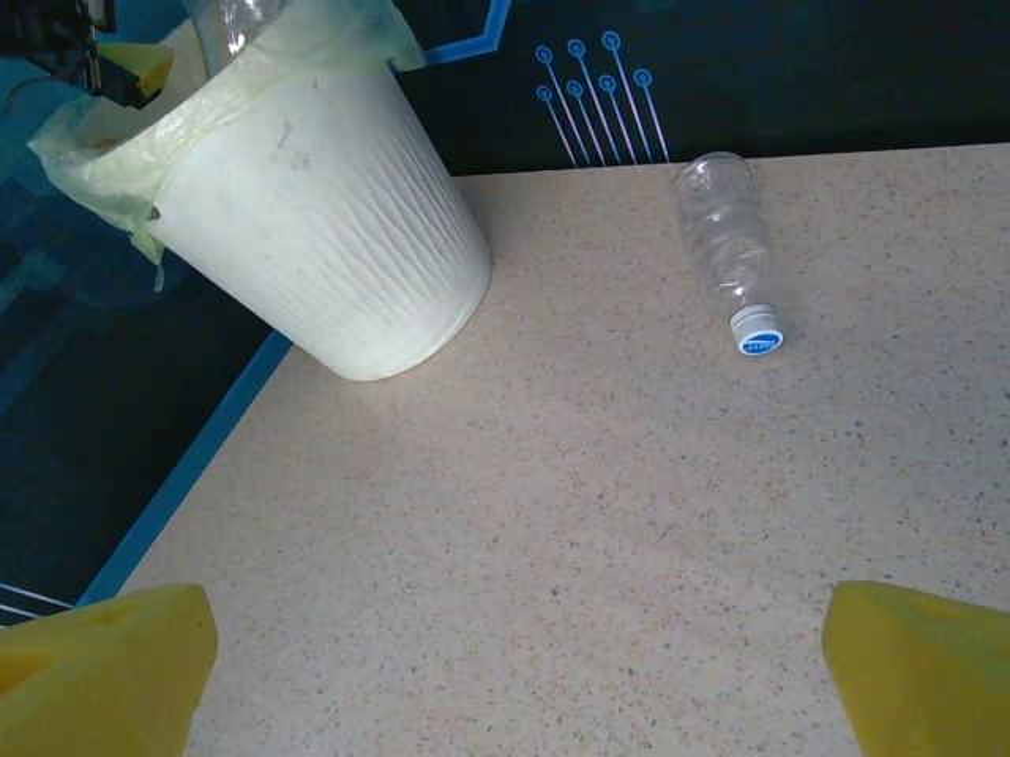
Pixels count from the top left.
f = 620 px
Q: For grasp planning, which is the physically smaller object: the cap at x=755, y=324 or the bottle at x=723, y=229?
A: The cap
Q: Where the cap at x=755, y=324 currently is, that's where the bottle at x=723, y=229 should go; what's the move in the camera's left/right, up/down and forward/back directions?
A: Right: 12 mm, down: 71 mm, back: 27 mm
